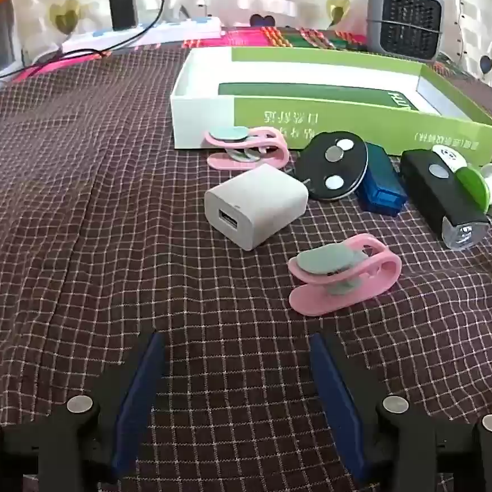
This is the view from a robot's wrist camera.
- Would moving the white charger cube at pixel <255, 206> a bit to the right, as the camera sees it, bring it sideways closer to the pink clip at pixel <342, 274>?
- yes
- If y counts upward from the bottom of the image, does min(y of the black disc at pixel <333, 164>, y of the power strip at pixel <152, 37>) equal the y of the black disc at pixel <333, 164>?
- yes
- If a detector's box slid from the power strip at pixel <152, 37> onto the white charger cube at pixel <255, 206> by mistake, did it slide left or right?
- right
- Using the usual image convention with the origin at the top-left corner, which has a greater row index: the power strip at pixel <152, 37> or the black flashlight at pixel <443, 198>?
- the black flashlight
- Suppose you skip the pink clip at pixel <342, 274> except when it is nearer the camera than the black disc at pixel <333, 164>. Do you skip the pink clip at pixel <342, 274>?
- no
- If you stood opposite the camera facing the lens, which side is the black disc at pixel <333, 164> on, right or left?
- left
